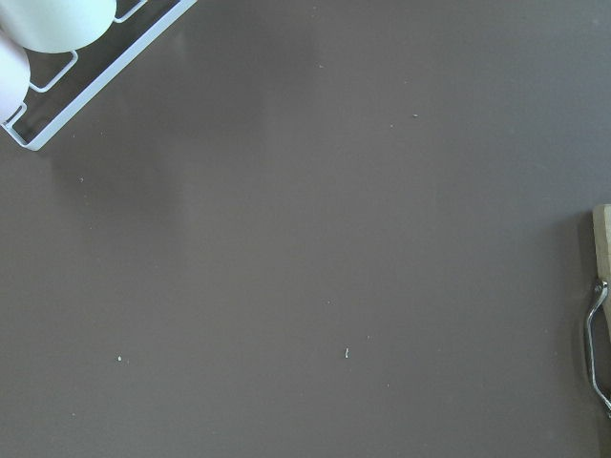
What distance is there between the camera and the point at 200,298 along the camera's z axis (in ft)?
1.216

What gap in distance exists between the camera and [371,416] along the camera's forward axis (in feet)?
1.198

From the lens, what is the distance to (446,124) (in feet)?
1.240

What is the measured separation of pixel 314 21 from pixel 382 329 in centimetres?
26.9

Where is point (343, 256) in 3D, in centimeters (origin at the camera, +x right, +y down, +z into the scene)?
(3.1, 2.1, 37.2)

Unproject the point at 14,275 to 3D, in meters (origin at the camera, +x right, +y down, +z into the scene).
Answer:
(-0.245, 0.037, 0.372)

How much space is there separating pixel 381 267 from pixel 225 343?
0.144m

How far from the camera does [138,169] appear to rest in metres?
0.377

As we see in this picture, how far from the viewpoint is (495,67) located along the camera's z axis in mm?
380

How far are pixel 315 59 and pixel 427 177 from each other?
139 mm

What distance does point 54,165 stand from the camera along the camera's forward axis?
0.377 meters

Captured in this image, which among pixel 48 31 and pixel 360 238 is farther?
pixel 360 238

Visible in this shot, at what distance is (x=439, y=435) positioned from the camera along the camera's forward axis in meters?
0.364

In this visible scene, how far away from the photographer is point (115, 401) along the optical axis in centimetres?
36.6

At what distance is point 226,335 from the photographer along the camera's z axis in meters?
0.369

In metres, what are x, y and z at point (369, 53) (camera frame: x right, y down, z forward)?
(0.055, -0.153, 0.381)

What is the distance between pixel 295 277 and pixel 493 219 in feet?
0.567

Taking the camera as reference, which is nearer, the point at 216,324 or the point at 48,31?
the point at 48,31

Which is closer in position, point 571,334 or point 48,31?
point 48,31

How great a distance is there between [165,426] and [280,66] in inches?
12.50
